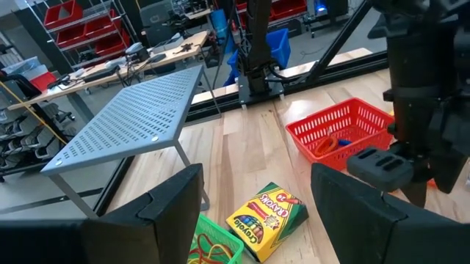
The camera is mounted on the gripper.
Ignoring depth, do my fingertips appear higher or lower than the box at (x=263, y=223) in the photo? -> In the photo, the fingertips appear higher than the box at (x=263, y=223).
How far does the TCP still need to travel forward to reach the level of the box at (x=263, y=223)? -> Depth-wise, along the approach, the box at (x=263, y=223) lies in front of the fingers by 17.0cm.
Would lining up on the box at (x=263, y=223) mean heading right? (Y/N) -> Y
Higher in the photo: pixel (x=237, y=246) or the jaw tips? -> The jaw tips are higher in the photo.
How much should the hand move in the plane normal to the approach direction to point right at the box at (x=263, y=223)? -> The alignment correction needed for the box at (x=263, y=223) in the gripper frame is 2.6cm right and 17.3cm down.
